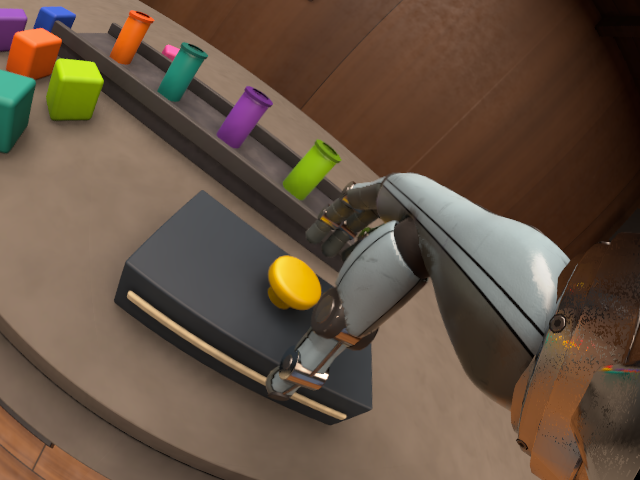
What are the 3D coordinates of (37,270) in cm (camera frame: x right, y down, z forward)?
(-19.1, 2.1, 13.2)

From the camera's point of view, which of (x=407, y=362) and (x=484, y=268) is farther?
(x=407, y=362)

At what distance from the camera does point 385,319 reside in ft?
0.380

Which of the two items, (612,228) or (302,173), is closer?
(302,173)

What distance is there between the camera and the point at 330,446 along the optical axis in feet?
0.665

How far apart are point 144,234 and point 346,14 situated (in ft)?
6.750

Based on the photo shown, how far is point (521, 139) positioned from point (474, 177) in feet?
1.716

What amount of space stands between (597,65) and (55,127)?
3150 mm

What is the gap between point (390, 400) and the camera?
0.290 meters

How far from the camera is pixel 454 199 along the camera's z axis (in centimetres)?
9.7

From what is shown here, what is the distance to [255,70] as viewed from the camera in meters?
1.833

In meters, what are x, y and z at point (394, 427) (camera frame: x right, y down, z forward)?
(0.080, 0.200, 0.263)

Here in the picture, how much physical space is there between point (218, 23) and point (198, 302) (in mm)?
2295

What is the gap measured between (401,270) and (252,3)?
2281mm

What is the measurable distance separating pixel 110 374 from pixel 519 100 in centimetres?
253.2

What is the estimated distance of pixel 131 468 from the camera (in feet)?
0.430

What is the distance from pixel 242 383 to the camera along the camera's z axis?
0.192 meters

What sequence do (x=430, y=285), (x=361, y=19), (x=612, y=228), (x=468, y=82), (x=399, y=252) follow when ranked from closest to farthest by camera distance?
(x=399, y=252) < (x=430, y=285) < (x=361, y=19) < (x=468, y=82) < (x=612, y=228)

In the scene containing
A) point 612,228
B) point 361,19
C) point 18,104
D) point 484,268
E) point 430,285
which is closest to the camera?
point 484,268

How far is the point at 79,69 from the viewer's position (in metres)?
0.198

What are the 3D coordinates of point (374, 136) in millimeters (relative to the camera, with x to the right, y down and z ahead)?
(394, -749, 2012)

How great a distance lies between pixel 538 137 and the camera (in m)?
1.803
